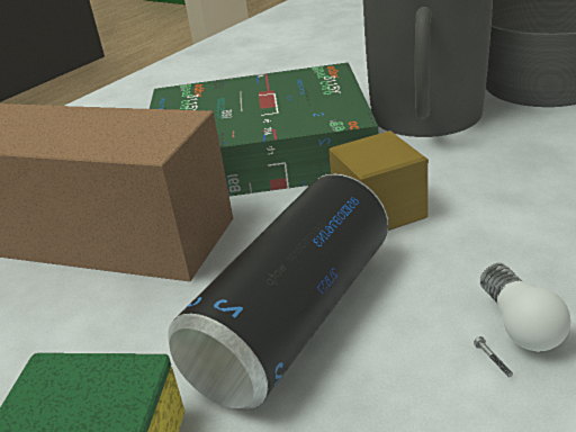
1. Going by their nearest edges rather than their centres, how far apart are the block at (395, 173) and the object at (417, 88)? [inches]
2 inches
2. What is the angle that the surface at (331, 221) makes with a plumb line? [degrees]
61 degrees
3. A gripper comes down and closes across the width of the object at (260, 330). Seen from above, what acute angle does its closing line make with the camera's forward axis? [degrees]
59 degrees
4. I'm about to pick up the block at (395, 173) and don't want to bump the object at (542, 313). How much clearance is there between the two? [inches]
3 inches
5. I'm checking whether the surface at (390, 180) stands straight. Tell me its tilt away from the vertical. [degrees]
0 degrees
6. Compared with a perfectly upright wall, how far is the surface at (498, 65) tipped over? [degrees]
9 degrees
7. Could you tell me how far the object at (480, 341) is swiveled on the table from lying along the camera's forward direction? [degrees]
17 degrees
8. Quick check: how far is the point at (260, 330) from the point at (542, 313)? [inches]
5 inches
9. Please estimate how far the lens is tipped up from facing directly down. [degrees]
57 degrees
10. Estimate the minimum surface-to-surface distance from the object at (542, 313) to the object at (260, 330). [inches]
2 inches
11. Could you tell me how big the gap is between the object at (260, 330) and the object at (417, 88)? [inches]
5 inches
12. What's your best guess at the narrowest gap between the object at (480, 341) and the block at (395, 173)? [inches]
4 inches
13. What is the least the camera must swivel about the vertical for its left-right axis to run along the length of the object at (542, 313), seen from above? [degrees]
72 degrees
